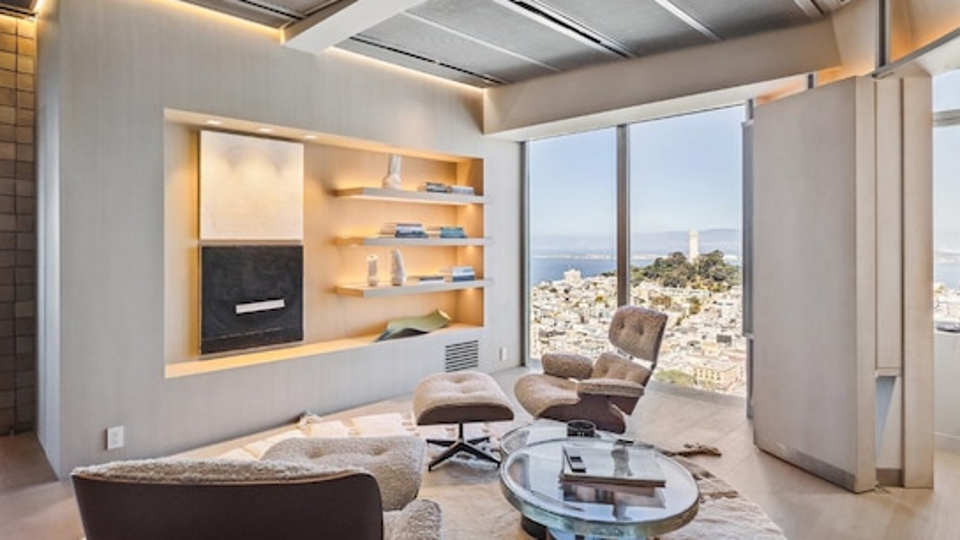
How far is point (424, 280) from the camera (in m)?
5.264
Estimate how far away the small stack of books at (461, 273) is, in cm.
532.4
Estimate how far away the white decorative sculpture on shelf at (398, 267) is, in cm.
485.5
